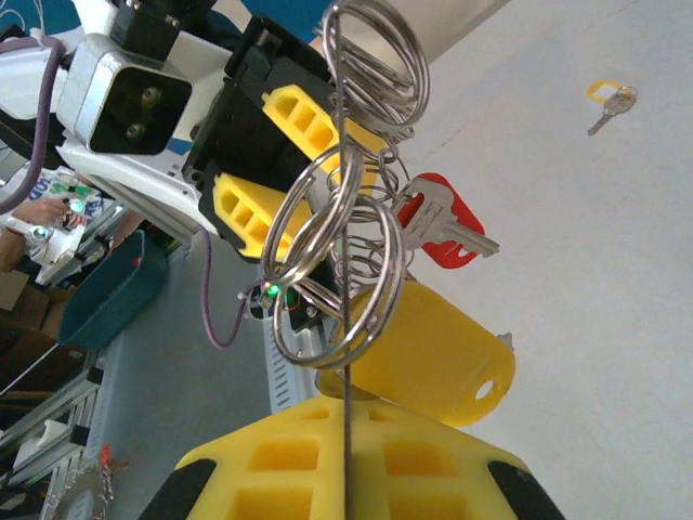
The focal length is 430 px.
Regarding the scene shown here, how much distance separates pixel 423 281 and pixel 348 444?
39.0 cm

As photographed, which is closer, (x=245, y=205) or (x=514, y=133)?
(x=245, y=205)

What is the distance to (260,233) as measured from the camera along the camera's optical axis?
20.7 centimetres

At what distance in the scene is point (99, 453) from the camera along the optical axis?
0.634 m

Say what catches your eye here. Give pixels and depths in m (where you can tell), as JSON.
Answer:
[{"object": "loose yellow-headed key", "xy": [609, 98], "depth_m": 0.432}, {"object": "yellow tag", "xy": [433, 351]}]

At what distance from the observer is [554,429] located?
302 millimetres

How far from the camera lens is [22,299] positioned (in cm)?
281.7

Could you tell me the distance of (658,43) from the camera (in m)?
0.434

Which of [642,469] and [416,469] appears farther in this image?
[642,469]

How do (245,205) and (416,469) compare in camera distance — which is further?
(245,205)

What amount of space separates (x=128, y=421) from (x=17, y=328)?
8.855ft

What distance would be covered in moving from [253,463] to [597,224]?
0.387m

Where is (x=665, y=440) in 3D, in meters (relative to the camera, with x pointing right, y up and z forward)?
(0.201, -0.113, 0.264)

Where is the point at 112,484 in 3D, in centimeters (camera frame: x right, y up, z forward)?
(-31.6, -30.6, 57.3)

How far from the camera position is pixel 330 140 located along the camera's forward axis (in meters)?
0.188

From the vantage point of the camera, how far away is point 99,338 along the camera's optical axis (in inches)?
31.62

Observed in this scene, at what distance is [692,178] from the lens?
341mm

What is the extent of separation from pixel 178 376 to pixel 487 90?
0.588m
